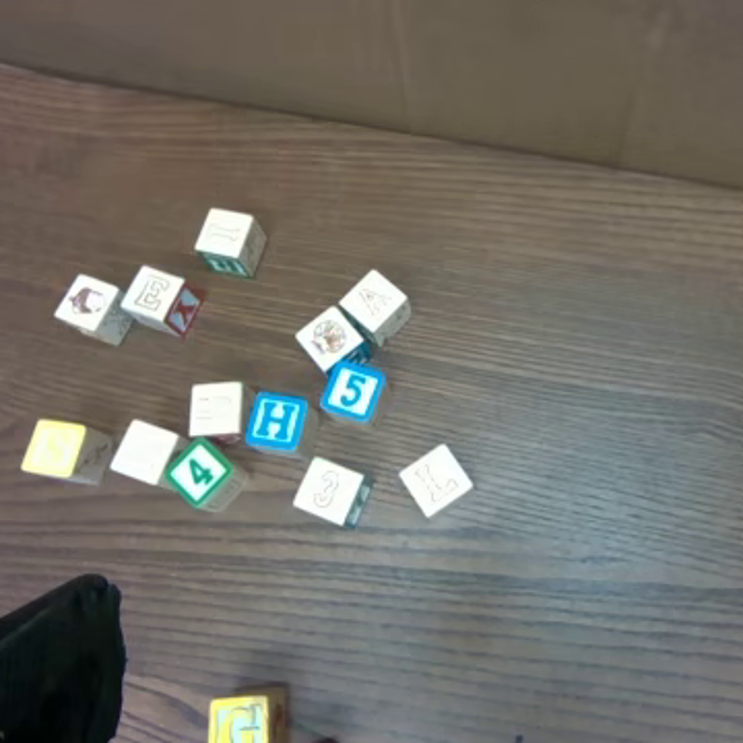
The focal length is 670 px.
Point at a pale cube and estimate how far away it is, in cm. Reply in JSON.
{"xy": [337, 488], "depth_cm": 36.5}
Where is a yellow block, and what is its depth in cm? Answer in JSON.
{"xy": [56, 436], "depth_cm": 38.1}
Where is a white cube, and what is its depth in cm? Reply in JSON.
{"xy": [438, 483], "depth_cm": 36.4}
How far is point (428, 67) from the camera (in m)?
0.417
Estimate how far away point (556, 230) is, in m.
0.445
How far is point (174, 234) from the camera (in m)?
0.457
